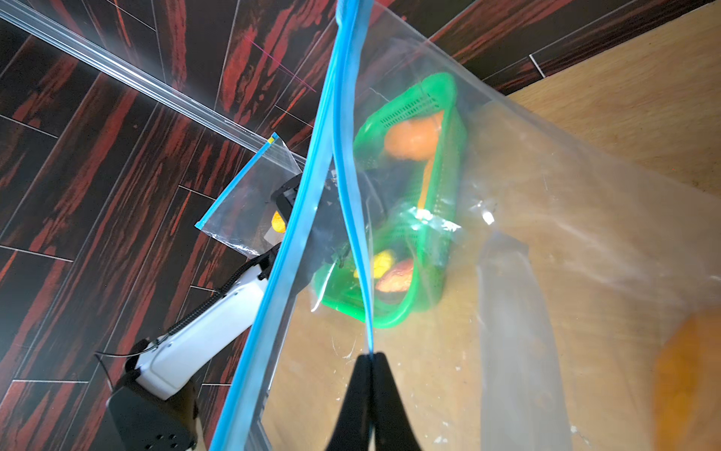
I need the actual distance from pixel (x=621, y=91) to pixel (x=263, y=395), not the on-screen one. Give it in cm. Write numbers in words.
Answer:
forty-two centimetres
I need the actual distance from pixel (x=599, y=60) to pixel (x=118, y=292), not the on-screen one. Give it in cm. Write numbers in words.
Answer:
ninety-nine centimetres
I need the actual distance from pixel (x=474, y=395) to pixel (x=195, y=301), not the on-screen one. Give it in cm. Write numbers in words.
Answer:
seventy-two centimetres
